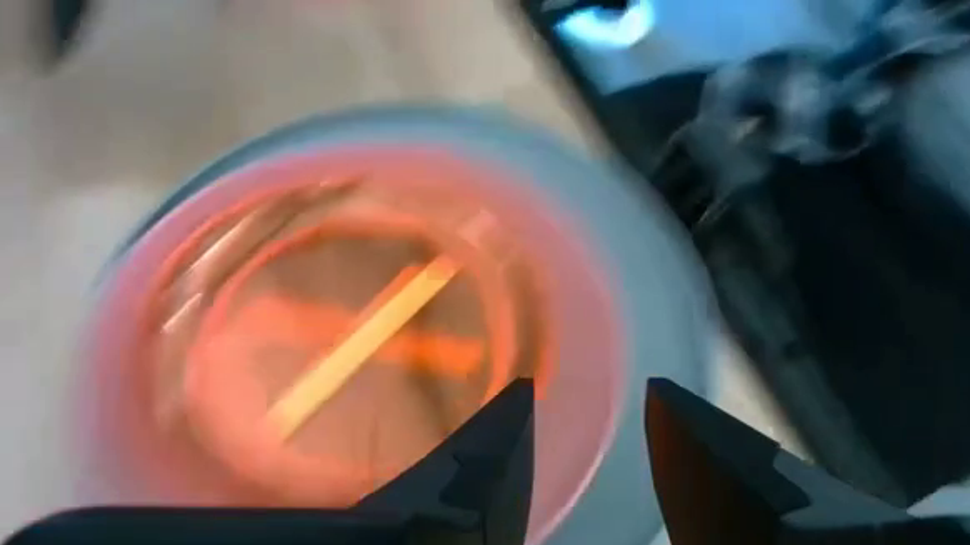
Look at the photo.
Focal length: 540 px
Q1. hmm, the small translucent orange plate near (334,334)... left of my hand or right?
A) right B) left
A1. B

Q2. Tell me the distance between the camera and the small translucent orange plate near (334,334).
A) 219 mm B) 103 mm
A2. A

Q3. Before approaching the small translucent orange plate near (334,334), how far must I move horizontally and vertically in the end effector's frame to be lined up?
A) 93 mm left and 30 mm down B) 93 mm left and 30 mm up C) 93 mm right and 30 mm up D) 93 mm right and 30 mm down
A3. A

